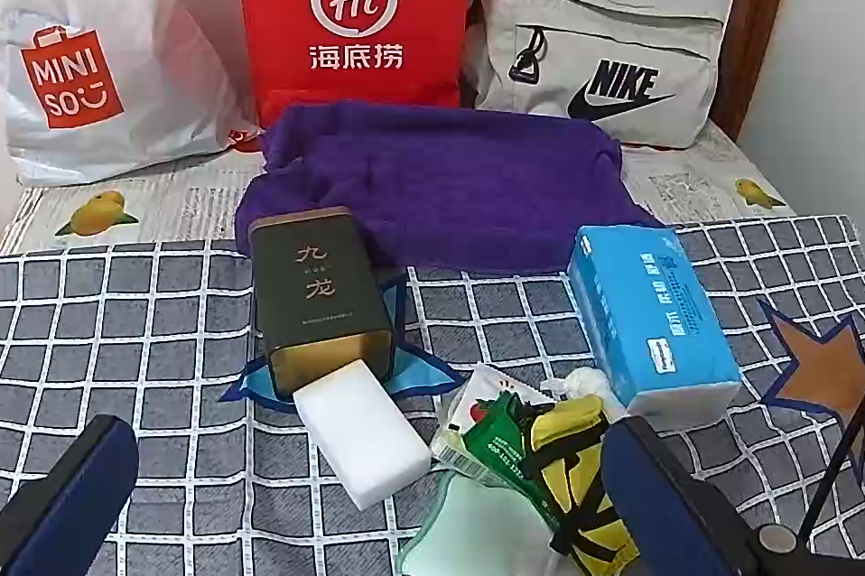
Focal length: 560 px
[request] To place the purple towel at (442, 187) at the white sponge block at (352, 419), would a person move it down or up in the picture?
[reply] down
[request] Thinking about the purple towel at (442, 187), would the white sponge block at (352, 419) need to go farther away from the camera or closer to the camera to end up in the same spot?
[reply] farther
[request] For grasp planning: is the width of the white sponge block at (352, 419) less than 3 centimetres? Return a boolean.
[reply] false
